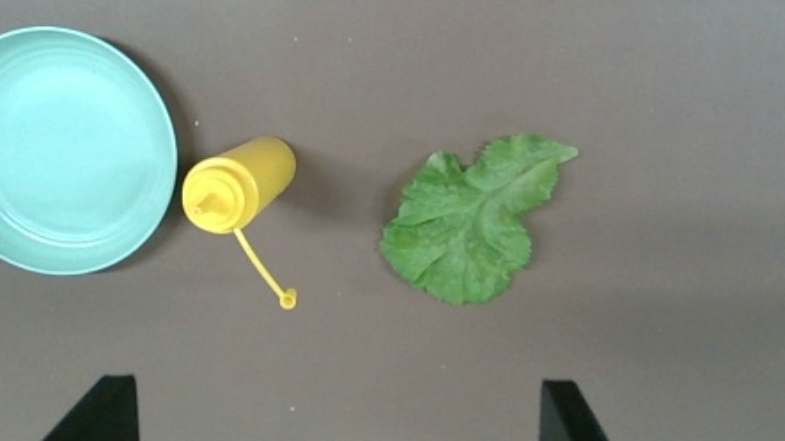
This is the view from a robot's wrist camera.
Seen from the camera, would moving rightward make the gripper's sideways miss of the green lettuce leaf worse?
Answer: no
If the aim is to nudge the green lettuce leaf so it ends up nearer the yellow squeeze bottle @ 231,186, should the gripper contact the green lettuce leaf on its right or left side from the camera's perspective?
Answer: right
